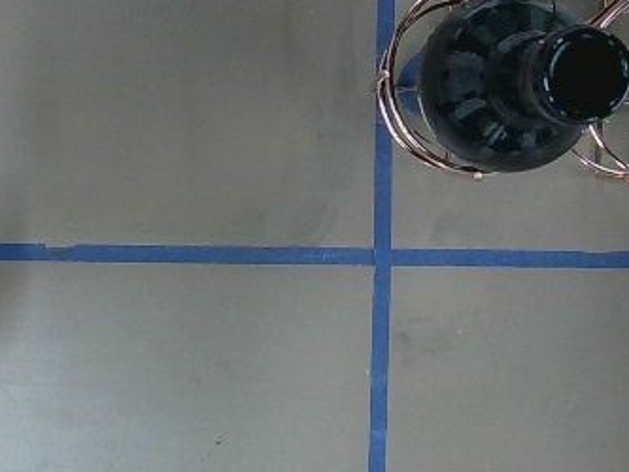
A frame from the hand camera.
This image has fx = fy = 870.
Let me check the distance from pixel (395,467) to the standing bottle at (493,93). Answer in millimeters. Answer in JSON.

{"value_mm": 284}

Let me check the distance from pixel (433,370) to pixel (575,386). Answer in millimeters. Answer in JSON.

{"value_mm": 84}

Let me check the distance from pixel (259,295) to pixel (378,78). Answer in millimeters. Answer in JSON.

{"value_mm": 141}

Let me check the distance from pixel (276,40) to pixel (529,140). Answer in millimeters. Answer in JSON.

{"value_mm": 210}

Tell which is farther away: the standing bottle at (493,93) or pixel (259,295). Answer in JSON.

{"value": "pixel (259,295)"}

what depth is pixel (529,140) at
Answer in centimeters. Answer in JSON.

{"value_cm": 32.3}

